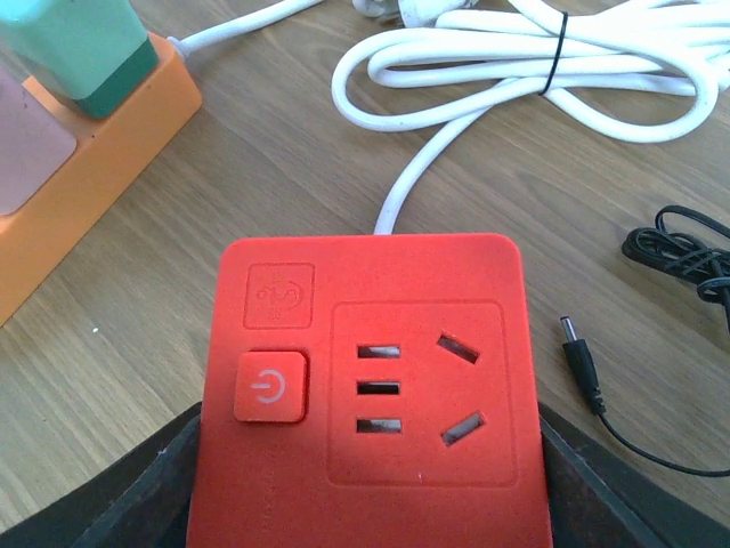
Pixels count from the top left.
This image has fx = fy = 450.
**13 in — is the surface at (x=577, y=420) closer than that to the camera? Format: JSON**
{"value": true}

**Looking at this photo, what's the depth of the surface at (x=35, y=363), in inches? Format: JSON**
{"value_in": 6.7}

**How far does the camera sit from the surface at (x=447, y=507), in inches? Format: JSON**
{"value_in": 2.8}

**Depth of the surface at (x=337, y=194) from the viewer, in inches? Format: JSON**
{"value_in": 7.4}

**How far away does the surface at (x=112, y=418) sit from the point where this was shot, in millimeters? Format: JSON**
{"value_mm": 161}

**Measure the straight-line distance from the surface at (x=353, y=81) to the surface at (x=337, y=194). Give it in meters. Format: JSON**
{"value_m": 0.062}

